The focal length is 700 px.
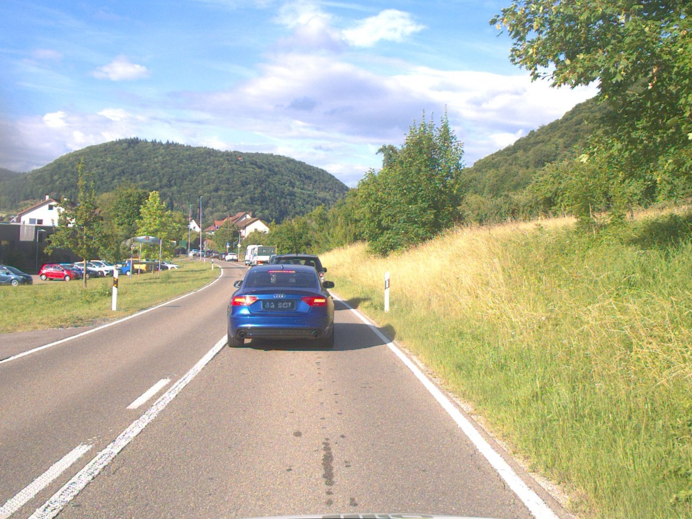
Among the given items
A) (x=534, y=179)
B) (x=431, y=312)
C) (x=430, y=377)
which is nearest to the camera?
(x=430, y=377)

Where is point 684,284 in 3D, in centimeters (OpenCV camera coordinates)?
(525, 38, 1089)

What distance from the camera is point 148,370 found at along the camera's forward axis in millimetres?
9469

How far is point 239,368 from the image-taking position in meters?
9.67

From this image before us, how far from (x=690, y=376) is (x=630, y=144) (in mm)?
6205

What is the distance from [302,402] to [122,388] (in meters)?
2.29

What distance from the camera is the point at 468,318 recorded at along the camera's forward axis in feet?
46.6

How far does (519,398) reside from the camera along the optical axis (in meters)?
6.98

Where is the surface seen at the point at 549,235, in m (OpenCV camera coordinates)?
(6.19, -0.71, 21.27)

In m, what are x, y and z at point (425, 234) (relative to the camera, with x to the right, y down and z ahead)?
(4.62, -1.41, 40.52)

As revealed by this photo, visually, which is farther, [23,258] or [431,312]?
[23,258]

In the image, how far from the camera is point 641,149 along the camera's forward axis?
11.9 meters

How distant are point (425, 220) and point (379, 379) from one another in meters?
32.1

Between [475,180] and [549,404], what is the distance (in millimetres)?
35196

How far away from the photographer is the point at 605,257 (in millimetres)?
15779

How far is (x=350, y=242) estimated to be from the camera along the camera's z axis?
69.5 metres

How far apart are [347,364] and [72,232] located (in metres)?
34.3

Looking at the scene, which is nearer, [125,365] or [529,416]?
[529,416]

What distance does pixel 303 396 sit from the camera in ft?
25.4

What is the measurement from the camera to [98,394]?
7.66 meters

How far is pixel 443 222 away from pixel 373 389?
3300 centimetres

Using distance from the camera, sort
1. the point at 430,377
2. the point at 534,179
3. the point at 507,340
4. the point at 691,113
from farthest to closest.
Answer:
1. the point at 534,179
2. the point at 507,340
3. the point at 691,113
4. the point at 430,377

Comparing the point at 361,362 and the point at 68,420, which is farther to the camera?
the point at 361,362
